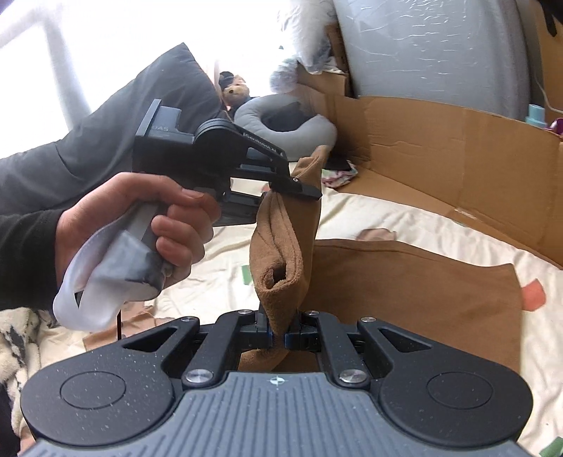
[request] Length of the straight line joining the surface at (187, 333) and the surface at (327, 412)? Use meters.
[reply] About 0.051 m.
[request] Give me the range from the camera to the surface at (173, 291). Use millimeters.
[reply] About 450 mm.
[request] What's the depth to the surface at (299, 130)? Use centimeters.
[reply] About 64.0 cm.
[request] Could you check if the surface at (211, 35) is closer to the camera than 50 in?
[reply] Yes.
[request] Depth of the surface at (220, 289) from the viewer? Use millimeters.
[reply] About 429 mm.
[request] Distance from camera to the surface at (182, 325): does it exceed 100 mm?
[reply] No.
